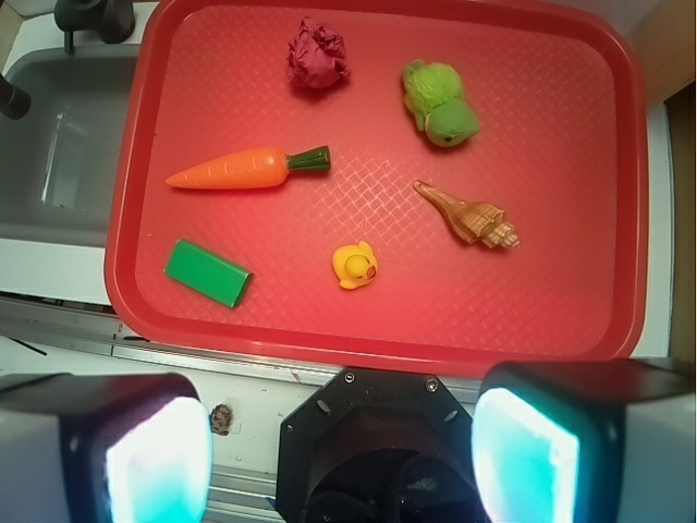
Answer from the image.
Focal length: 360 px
How far apart, point to point, are the spot at pixel (29, 272) and the green block at pixel (208, 274)?
Answer: 174 mm
